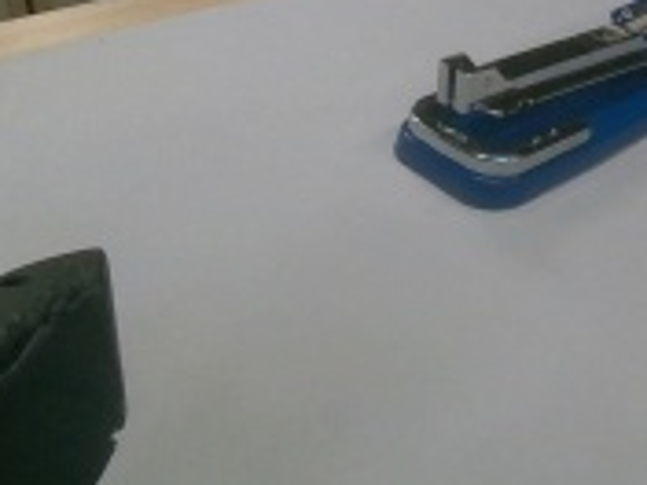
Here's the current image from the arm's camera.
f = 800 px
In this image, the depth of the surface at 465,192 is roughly 26.1 cm.
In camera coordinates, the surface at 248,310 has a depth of 23.0 cm.
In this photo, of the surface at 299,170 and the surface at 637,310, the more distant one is the surface at 299,170.
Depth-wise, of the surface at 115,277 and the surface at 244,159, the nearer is the surface at 115,277.
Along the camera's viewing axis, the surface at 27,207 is 27.6 cm out.
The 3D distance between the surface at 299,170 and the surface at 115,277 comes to 7.5 cm.
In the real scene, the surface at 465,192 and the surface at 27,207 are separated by 14.5 cm, point to point.
